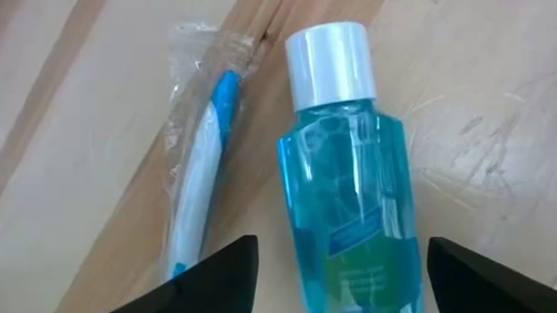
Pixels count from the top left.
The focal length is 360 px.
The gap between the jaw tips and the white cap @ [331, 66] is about 5 cm.
